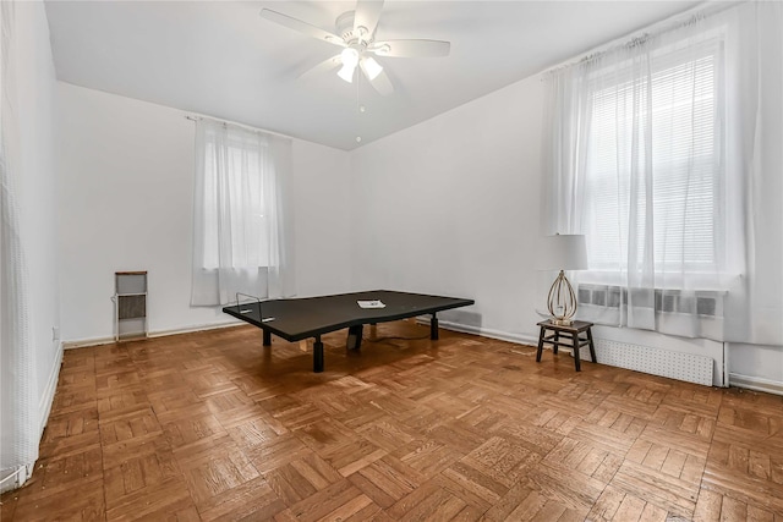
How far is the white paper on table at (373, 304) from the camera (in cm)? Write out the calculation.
Endpoints: (357, 304), (385, 304)
Physical span ≈ 27.8 cm
Span in pixels = 385 − 357 = 28 px
Focal length ≈ 330 px
Distance from the camera = focal length × physical span ÷ span in pixels = 330 × 27.8 ÷ 28 = 327.6 cm
